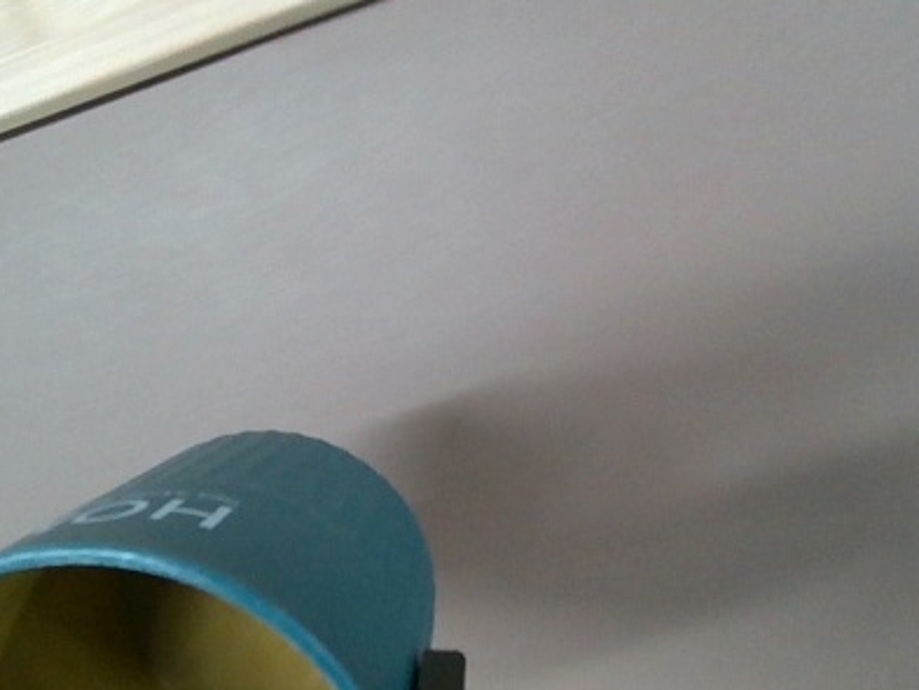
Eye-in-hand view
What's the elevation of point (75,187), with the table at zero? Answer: Its height is 0.0 cm.
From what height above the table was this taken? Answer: The camera is at 29.6 cm.
